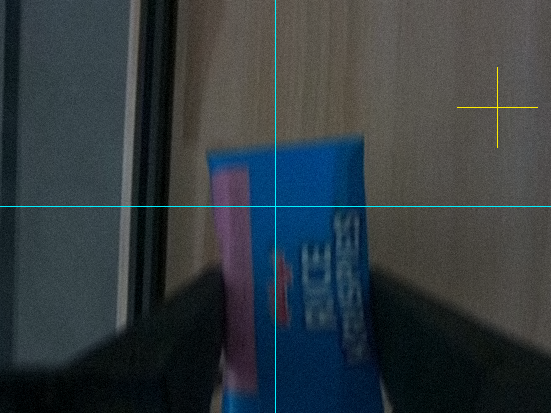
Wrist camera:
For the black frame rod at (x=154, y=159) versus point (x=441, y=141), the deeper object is the black frame rod at (x=154, y=159).
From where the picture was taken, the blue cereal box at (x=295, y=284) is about 9.5 cm away.
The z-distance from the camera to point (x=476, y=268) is 20.5 cm.
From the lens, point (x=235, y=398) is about 9.3 cm away.
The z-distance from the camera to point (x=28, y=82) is 137.4 cm.
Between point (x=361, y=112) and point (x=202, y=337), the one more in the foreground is point (x=202, y=337).
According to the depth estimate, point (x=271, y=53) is 23.4 cm from the camera.
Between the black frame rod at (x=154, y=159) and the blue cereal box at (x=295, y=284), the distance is 22.0 cm.
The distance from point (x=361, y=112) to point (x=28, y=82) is 151.7 cm.
